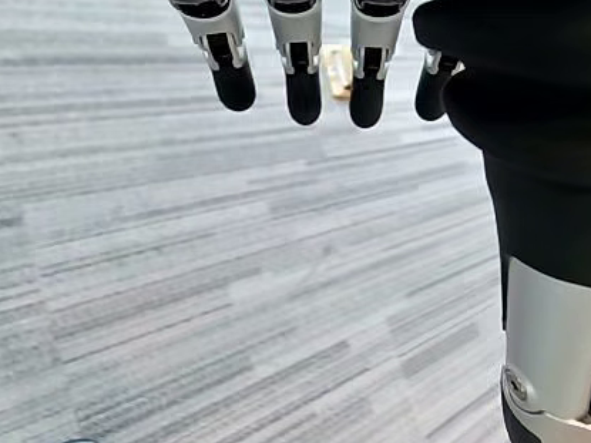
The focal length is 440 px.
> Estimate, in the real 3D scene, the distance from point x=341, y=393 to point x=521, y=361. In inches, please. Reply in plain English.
The straight-line distance between point x=341, y=393 and point x=521, y=361 is 27.3 inches.
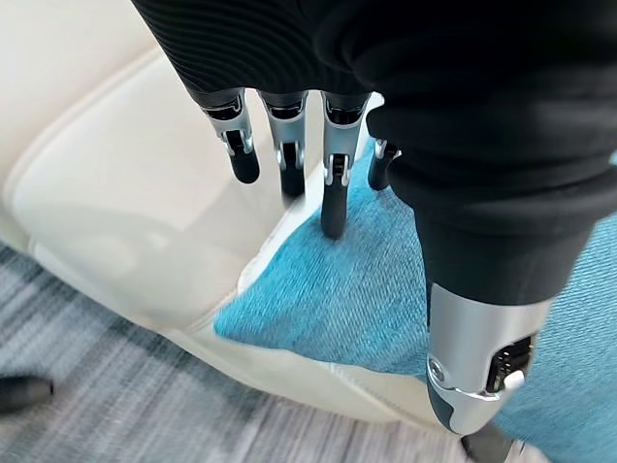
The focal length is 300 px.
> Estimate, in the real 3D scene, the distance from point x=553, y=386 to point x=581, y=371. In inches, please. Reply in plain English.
The straight-line distance between point x=553, y=386 and point x=581, y=371 is 0.6 inches.
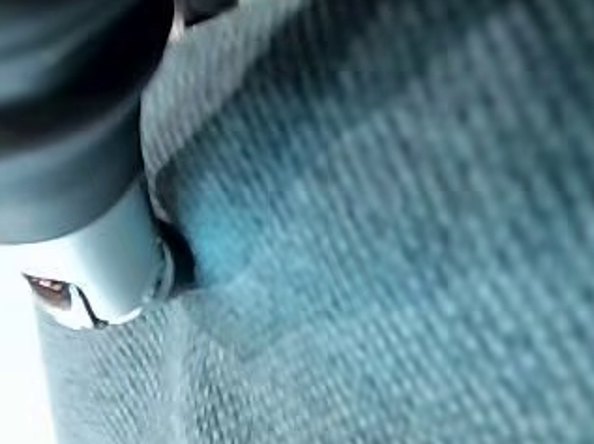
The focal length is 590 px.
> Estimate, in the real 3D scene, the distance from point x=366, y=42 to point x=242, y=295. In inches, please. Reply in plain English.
The straight-line distance between point x=366, y=42 and point x=242, y=295 is 1.8 inches.
